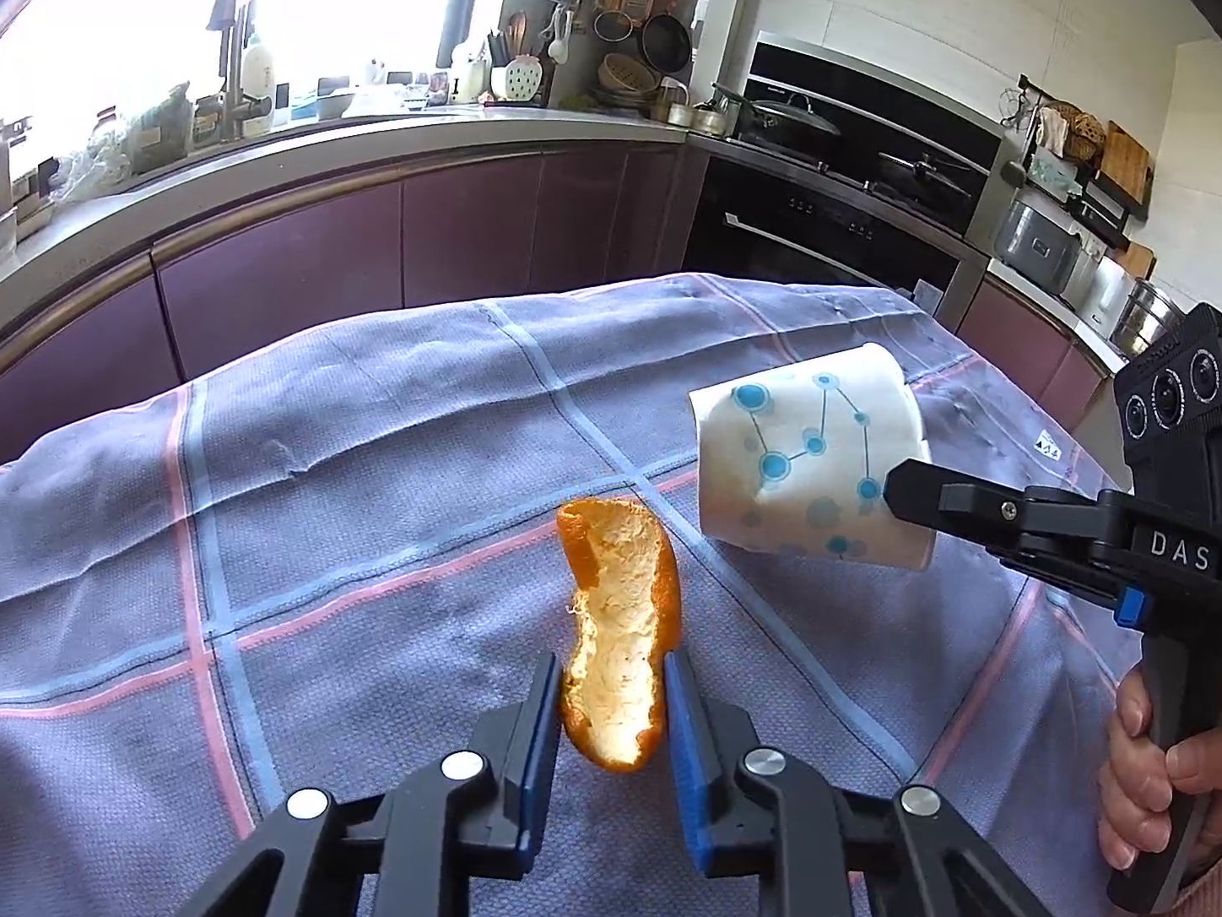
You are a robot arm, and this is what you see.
Question: Is the white paper cup @ column 808, row 469's pixel x-coordinate less than half the image width?
Answer: No.

Question: If you flipped this picture across its horizontal axis, on which side of the oven @ column 824, row 233 would the curved orange peel @ column 619, row 596 be: right or left?
Answer: Left.

Question: From the viewpoint of someone looking back toward the camera, is the white paper cup @ column 808, row 469 left of the curved orange peel @ column 619, row 596?
Answer: Yes.

Question: Would the oven @ column 824, row 233 need a longer hook than the white paper cup @ column 808, row 469 to pull it in to the camera?
Answer: Yes.

